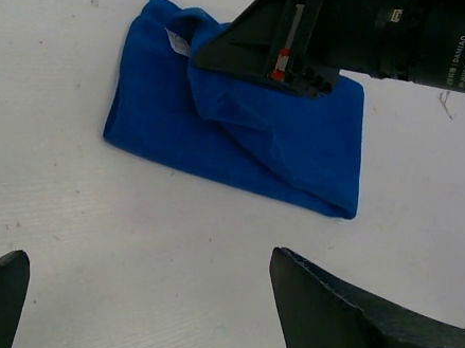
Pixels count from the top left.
Which direction and how far sideways to align the fingertips with the blue towel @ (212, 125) (centimeters)? Digits only. Use signs: + is left.
-4.7
how far in front of the tool tip is the blue towel, along the approach
Use centimeters. Digits only.
22.3
